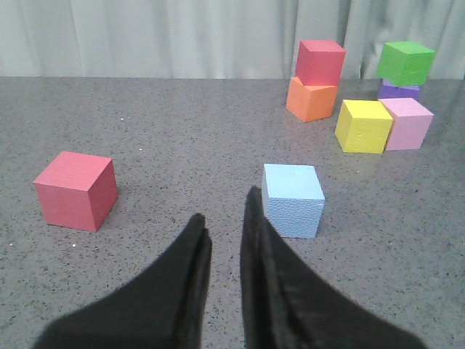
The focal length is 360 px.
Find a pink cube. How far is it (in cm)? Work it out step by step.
Pixel: (76, 185)
Edges: (34, 184), (117, 196)
Size in pixels = sqrt((117 - 34)^2 + (196 - 184)^2) = 84 px
Physical size: about 9.2 cm
Depth = focal length * physical size / size in pixels = 360 * 9.2 / 84 = 39.4 cm
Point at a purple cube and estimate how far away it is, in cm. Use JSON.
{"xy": [388, 90], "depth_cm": 63.5}
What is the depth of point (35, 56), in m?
0.717
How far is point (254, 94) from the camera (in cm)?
71.9
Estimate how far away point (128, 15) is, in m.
0.687
